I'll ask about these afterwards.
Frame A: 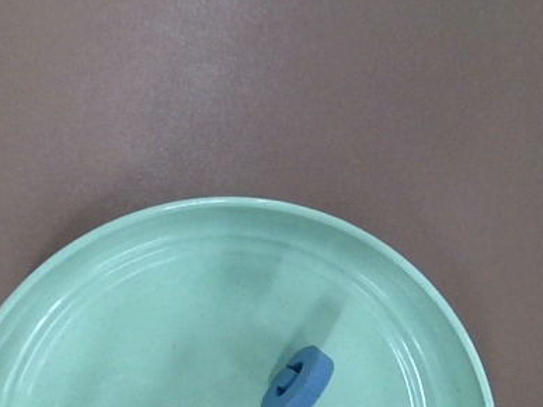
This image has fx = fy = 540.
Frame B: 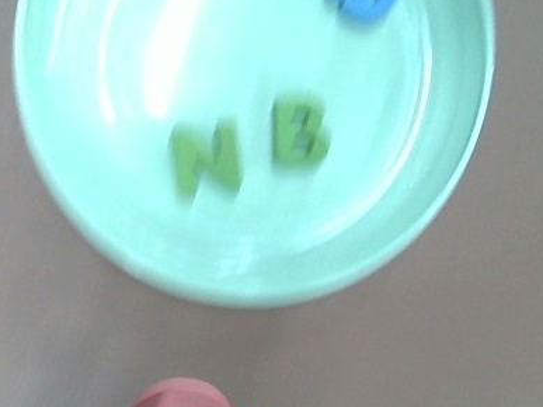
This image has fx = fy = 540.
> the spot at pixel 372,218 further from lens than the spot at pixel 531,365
no
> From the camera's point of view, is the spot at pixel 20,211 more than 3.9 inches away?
yes
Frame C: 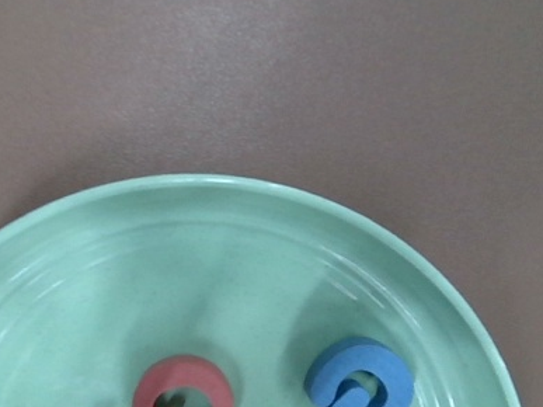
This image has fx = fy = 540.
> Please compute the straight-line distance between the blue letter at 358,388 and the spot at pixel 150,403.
about 2.6 inches
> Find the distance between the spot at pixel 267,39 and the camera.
about 6.7 inches
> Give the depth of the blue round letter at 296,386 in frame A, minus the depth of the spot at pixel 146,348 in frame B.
-2.5 inches
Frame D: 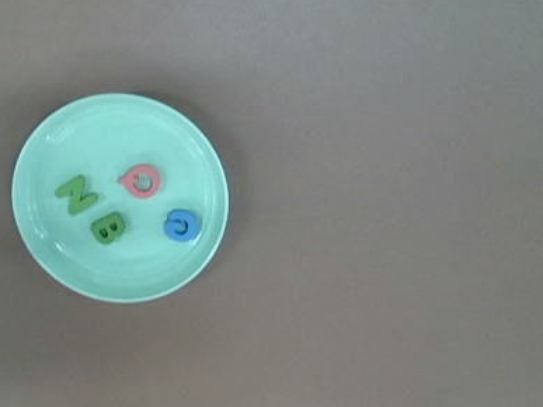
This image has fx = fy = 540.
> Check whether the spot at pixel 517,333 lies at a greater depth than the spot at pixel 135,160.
yes
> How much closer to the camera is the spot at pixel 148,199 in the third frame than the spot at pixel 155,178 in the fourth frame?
14.1 inches
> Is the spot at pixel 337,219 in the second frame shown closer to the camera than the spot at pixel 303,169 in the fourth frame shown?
yes
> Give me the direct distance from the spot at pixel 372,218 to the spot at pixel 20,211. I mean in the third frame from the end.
about 6.4 inches
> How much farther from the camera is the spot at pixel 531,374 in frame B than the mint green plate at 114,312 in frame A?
3.9 inches
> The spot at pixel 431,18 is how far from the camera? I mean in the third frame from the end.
about 10.0 inches
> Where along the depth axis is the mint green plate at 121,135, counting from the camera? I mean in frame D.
about 19.5 inches
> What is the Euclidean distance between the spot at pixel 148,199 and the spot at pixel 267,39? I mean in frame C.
about 2.4 inches
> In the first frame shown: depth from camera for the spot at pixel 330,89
about 8.4 inches
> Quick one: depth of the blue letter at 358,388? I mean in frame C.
about 6.7 inches
